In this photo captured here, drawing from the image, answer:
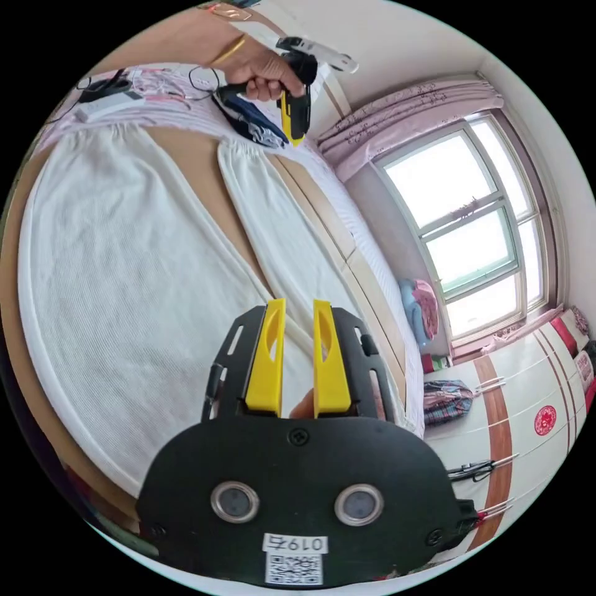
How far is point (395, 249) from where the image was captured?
6.564 feet

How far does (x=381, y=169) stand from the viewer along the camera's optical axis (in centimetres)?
175.8

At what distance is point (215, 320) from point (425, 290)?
2088 millimetres

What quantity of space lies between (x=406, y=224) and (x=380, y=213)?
0.362m

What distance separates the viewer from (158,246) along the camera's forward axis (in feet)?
0.591

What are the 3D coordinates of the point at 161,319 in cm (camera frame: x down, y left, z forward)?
(1.5, 16.1, 16.8)

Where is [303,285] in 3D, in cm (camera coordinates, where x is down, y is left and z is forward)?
(-4.6, -1.1, 38.2)

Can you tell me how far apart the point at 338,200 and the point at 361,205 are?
102.1 cm

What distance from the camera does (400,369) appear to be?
33.32 inches

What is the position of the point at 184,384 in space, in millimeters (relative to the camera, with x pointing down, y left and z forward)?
(90, 133, 166)

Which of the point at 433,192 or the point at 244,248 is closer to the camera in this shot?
the point at 244,248

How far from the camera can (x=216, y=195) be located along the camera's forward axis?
272 millimetres

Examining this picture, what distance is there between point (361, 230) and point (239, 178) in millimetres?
1272

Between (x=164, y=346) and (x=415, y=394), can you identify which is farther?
(x=415, y=394)

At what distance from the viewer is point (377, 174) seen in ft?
5.414

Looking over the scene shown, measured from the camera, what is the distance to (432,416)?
1.460m

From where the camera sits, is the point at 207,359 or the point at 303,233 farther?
the point at 303,233

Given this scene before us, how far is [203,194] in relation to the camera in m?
0.250

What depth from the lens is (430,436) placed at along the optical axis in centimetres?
146.7

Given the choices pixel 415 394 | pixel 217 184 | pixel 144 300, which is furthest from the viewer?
pixel 415 394

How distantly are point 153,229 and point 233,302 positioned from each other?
160mm

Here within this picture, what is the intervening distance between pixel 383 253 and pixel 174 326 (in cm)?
236.3

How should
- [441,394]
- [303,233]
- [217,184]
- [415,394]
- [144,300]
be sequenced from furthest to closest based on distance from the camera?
[441,394]
[415,394]
[303,233]
[217,184]
[144,300]
